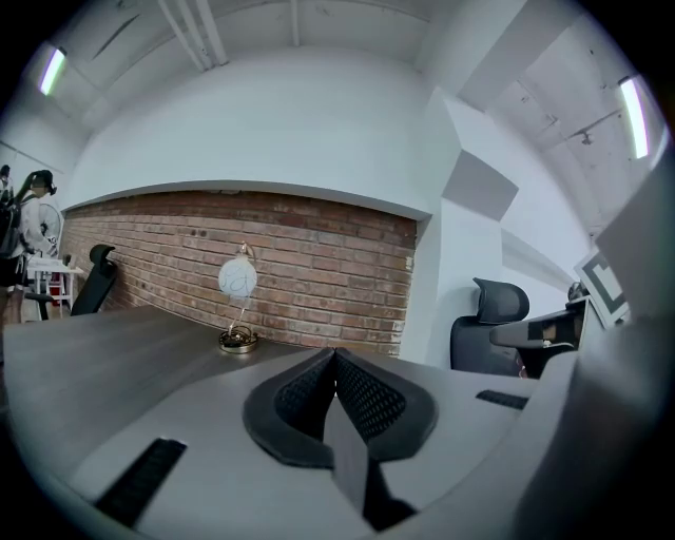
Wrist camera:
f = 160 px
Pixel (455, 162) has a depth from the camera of 0.46 meters.
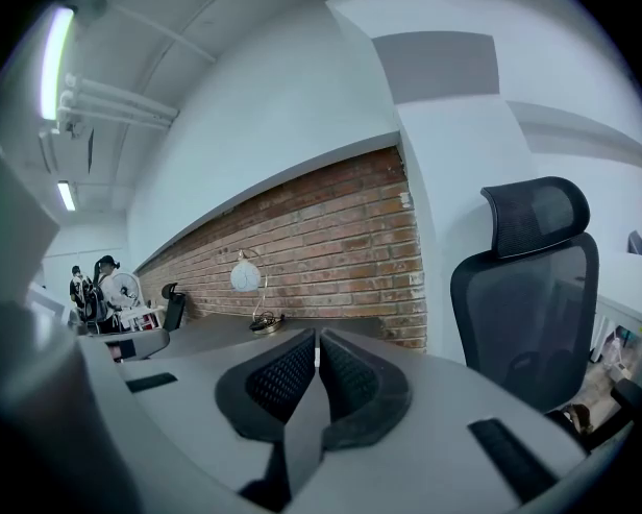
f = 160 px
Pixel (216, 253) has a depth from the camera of 1.01 meters.
